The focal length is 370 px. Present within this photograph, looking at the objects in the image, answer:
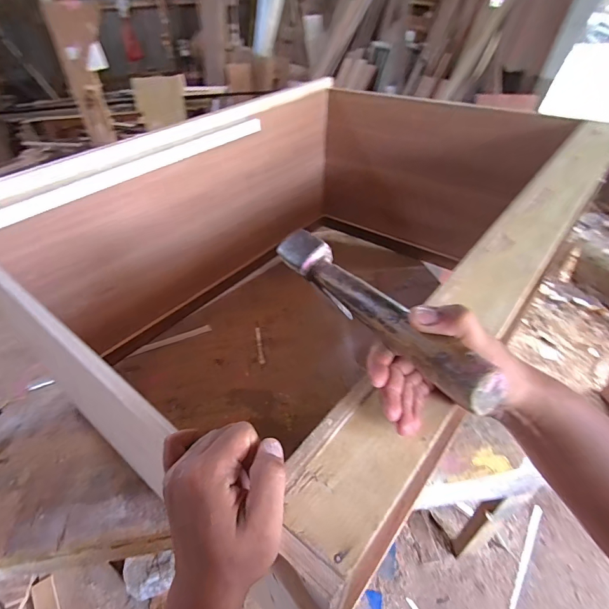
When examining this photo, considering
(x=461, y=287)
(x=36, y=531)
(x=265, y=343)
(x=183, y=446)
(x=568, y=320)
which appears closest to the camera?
(x=183, y=446)

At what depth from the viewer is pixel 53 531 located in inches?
26.20

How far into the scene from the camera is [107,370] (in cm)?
38.4

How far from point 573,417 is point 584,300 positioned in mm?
2371

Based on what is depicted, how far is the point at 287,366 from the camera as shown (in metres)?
1.02

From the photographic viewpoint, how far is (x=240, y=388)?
0.96 metres

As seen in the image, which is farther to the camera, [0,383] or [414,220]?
[414,220]

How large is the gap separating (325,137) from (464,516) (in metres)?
1.46

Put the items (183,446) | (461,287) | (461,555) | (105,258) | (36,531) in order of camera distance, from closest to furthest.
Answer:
(183,446)
(461,287)
(36,531)
(105,258)
(461,555)

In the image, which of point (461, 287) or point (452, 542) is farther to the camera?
point (452, 542)

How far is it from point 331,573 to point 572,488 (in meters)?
0.21

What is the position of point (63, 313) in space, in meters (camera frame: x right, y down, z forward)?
(-0.577, 0.024, 0.850)

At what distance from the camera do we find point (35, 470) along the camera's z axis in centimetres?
77.2

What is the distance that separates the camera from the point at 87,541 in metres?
0.64

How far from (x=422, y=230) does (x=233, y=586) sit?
4.217 ft

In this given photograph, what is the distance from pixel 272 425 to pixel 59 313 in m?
0.57

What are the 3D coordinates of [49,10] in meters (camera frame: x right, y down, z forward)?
(-1.395, -1.582, 2.075)

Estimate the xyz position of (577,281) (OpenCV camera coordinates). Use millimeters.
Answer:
(1607, -119, 2342)

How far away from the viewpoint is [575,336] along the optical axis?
80.63 inches

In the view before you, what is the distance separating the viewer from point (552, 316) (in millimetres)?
2152

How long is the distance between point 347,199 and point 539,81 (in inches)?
54.31

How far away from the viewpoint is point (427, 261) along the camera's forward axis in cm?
136.8

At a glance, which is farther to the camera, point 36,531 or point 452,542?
point 452,542
